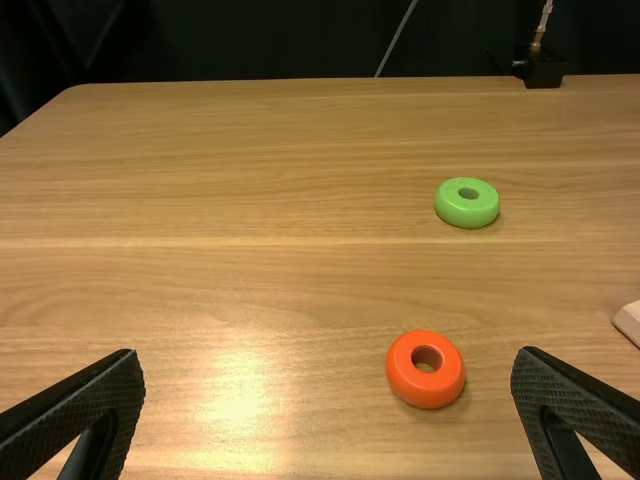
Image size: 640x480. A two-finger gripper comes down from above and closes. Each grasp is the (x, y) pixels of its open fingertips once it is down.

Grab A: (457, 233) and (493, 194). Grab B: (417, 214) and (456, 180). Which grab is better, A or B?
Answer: A

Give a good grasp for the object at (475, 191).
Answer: [[422, 199], [510, 219]]

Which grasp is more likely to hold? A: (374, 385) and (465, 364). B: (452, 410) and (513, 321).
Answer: A

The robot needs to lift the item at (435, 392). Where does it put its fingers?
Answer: [[367, 356], [480, 397]]

